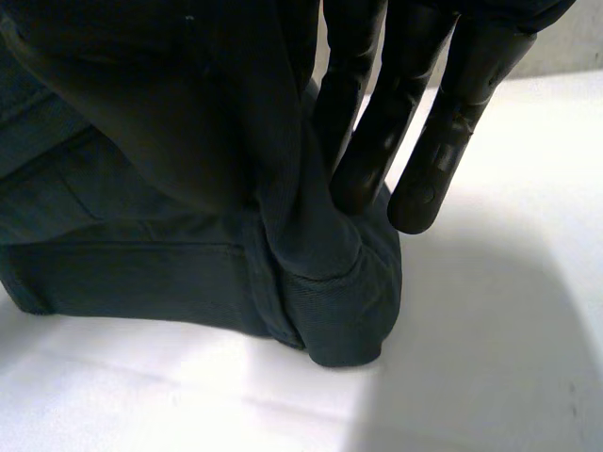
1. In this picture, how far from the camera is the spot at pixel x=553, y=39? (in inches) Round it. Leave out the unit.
19
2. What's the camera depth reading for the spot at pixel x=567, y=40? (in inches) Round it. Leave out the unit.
18
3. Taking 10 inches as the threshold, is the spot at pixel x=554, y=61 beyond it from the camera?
Yes
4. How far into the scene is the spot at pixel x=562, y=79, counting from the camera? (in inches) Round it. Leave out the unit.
19
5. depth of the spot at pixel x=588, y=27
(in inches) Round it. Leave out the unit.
18
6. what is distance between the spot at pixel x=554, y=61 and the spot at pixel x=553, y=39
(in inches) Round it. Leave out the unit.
1
